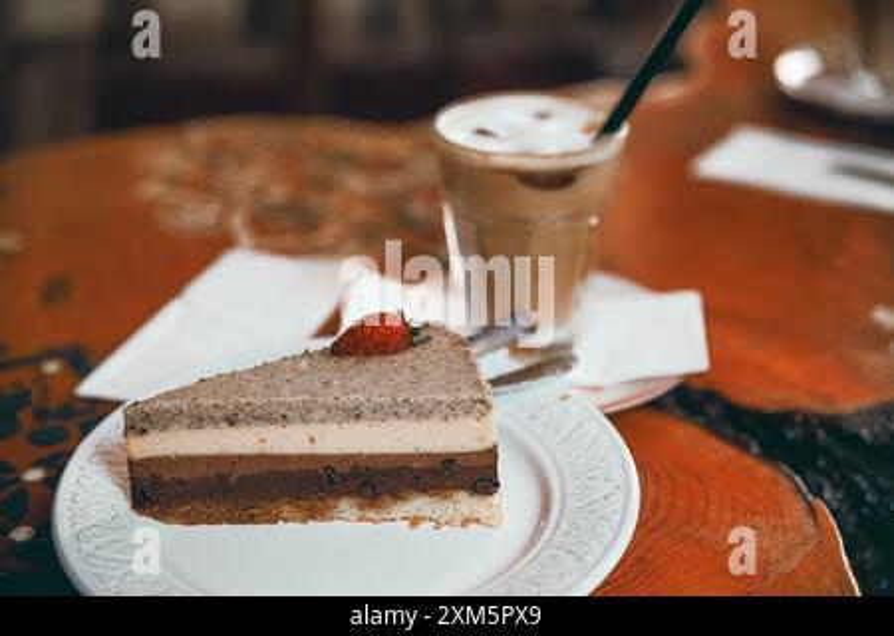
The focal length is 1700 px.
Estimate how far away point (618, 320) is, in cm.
68.0
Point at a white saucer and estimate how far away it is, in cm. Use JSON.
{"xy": [388, 557], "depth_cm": 54.7}
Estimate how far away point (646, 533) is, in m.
0.559
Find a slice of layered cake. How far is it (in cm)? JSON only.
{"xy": [326, 438], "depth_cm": 57.7}
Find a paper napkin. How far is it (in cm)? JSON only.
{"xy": [600, 340], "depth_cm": 66.9}
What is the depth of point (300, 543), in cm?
55.8
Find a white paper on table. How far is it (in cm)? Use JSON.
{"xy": [221, 320], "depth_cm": 69.1}
